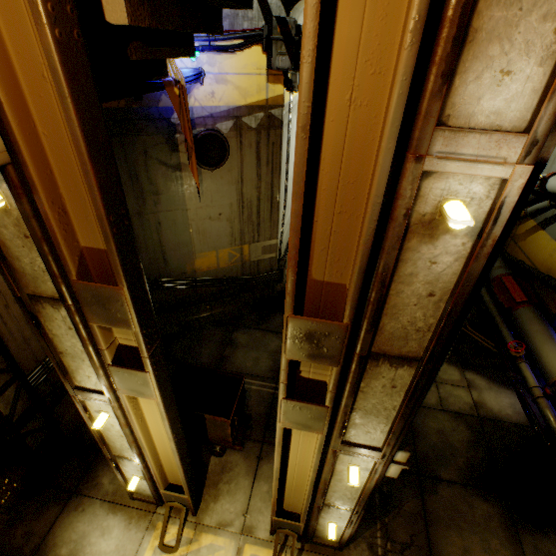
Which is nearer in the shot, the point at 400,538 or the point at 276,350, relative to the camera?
the point at 400,538

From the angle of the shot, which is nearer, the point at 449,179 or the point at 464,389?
the point at 449,179

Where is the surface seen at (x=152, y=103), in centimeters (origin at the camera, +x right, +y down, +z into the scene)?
(-232, -324, 593)

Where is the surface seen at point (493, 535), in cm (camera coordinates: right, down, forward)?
(358, 426, 527)

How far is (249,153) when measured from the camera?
7180 mm

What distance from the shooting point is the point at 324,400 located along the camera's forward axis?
306 centimetres

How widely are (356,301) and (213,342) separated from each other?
269 inches

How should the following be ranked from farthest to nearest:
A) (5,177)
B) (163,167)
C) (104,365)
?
(163,167) → (104,365) → (5,177)

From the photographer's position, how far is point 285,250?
10592 mm

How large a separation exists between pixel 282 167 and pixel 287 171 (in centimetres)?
67

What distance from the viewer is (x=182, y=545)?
5.06 m

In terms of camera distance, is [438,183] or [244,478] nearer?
[438,183]

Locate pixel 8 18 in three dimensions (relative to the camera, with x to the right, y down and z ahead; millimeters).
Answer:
(-1450, -1398, 1732)

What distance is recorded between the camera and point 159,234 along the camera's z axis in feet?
24.2

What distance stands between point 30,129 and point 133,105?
14.9 ft

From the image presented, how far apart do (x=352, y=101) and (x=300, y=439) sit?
341 centimetres

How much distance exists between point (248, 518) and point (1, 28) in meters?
6.55

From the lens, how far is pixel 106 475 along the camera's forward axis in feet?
19.1

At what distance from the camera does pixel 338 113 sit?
168 centimetres

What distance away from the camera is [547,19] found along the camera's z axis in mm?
1259

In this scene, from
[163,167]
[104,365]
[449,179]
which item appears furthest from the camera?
[163,167]

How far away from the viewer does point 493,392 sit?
7.48 metres

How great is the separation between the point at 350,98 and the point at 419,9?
441 mm
